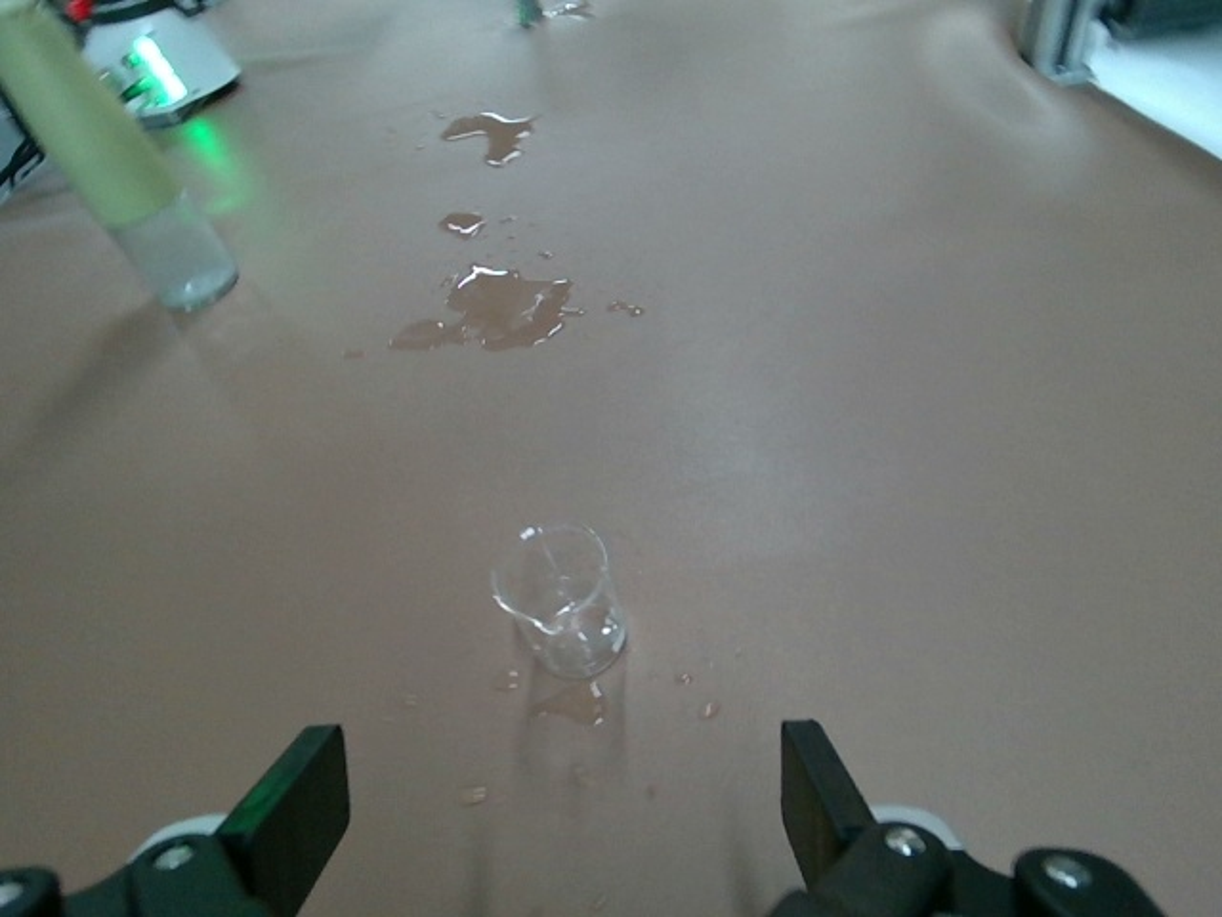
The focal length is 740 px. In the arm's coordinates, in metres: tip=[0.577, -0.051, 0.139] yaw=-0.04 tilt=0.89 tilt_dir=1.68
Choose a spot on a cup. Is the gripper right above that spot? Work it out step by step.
Cup: at (556, 598)
Where the gripper would land: (659, 903)
Offset right in the image ≈ -0.046 m
Offset up in the image ≈ 0.140 m
Image right, in the arm's axes = (cos(yaw), sin(yaw)) = (cos(-0.04), sin(-0.04)) = (0.999, -0.040)
Image up, in the arm's axes = (-sin(yaw), cos(yaw)) = (0.040, 0.999)
Move = offset right × image right + offset up × image up = -0.046 × (0.999, -0.040) + 0.140 × (0.040, 0.999) = (-0.040, 0.142) m
Target = tip + move = (0.577, -0.051) + (-0.040, 0.142) = (0.537, 0.091) m
Length of the move = √((-0.040)² + 0.142²) = 0.148 m
Lined up (within 0.02 m)? 0.148 ≥ 0.02, so no
